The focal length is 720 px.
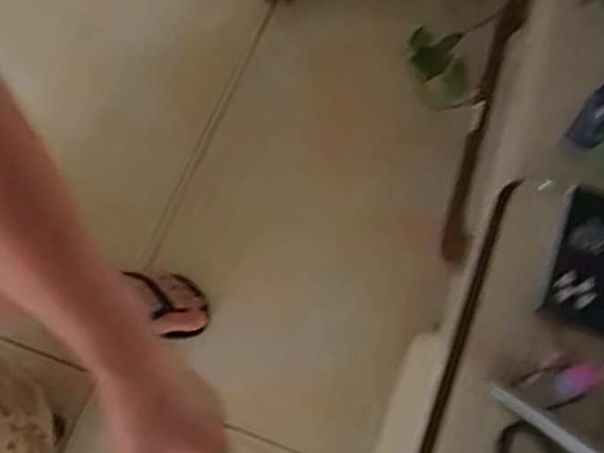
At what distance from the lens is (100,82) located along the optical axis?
147.3 centimetres

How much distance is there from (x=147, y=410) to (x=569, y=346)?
11.94 inches

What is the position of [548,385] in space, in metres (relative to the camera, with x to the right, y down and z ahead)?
(0.175, 0.113, 0.502)

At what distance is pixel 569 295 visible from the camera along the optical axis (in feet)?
1.709

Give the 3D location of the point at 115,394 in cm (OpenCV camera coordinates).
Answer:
(-10.3, 9.3, 40.2)

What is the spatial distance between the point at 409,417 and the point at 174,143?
30.52 inches

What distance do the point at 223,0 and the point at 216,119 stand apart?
222mm

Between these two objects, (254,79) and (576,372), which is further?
(254,79)

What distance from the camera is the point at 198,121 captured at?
1426 mm

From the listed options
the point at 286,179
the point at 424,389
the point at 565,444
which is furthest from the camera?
the point at 286,179

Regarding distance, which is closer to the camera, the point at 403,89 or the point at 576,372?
the point at 576,372

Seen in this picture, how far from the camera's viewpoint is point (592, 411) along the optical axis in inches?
20.18

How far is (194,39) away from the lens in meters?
1.399

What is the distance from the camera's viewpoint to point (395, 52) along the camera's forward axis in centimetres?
119.2

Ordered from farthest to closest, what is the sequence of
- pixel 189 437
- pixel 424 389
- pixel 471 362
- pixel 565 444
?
1. pixel 424 389
2. pixel 471 362
3. pixel 565 444
4. pixel 189 437

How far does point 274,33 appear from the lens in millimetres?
1309

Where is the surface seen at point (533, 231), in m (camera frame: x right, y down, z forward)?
(0.179, 0.004, 0.549)

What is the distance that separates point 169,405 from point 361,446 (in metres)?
0.559

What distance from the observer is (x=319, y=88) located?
129.0 centimetres

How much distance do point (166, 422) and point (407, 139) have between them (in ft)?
2.740

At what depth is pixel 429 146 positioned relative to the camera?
3.727ft

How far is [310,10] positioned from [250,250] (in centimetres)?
45.1

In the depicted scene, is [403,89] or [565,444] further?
[403,89]
